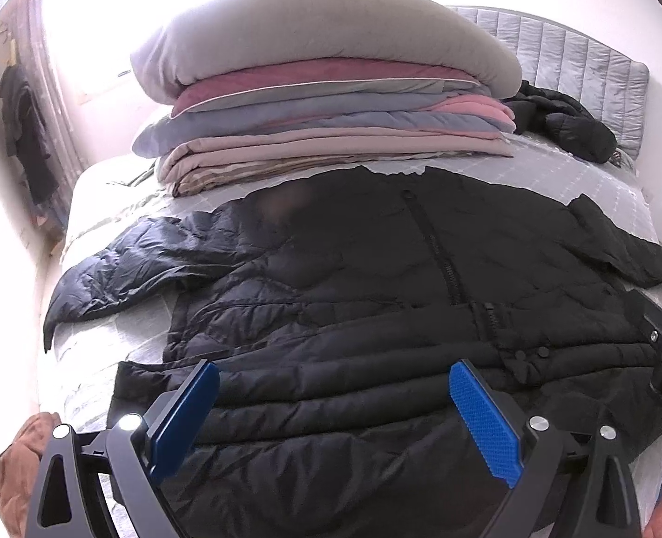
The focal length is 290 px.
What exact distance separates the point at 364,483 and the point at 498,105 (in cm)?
80.6

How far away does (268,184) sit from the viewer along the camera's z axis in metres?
0.53

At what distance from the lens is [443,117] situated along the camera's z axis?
565 mm

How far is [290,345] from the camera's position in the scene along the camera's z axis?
8.60 inches

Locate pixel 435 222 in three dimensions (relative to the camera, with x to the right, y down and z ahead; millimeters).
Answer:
(145, -66, 380)

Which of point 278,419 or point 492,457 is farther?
point 278,419

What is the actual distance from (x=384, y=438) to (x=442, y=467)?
0.04 meters

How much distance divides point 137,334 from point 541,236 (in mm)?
555

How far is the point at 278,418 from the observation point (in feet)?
0.55

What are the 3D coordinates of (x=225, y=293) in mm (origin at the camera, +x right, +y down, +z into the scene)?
(-106, 24, 276)

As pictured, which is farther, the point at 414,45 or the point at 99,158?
the point at 99,158

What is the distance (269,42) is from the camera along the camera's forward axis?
1.363 feet

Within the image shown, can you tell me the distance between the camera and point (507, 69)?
1.689 ft

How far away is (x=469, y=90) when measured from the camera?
56.0 centimetres

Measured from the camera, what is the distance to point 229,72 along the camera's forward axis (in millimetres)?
456

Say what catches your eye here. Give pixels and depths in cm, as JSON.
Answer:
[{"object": "black quilted puffer coat", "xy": [381, 304], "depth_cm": 27.3}]

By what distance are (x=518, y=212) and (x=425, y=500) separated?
0.44 metres

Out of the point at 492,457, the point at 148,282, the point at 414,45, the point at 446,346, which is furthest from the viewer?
the point at 414,45
